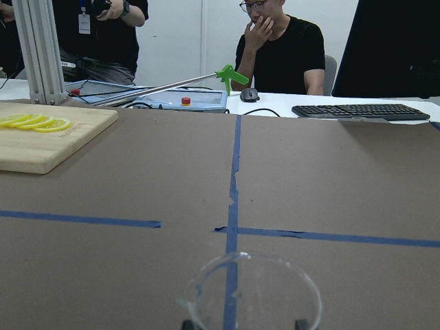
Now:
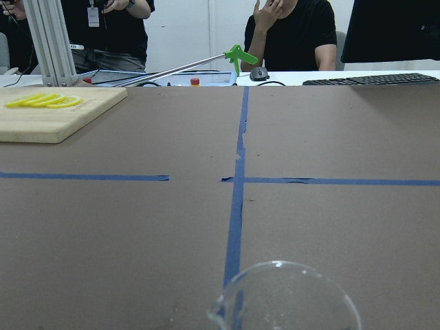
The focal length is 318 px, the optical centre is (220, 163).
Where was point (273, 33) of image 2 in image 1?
[263, 53]
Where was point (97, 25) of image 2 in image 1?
[88, 32]
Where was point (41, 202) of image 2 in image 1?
[26, 249]
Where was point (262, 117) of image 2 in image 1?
[255, 153]
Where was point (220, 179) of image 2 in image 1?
[213, 229]
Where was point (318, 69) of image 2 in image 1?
[307, 92]
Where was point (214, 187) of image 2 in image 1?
[208, 238]
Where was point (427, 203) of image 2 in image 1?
[417, 268]
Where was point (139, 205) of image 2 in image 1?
[129, 258]
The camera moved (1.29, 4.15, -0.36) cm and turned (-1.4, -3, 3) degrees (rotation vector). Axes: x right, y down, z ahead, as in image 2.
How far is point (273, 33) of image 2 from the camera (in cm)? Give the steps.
Match in image 1: (263, 53)
Lens distortion: small
Without the rotation = (263, 53) rotated by (1.4, 3, -3) degrees = (274, 41)
Parallax in y = 41 - 33 = 8 px, too small to triangulate
Depth by eye ~ 156.7 cm
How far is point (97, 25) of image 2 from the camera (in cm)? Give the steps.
Match in image 1: (88, 32)
Lens distortion: small
Without the rotation = (88, 32) rotated by (1.4, 3, -3) degrees = (99, 32)
Parallax in y = 32 - 25 = 7 px, too small to triangulate
Depth by eye ~ 155.6 cm
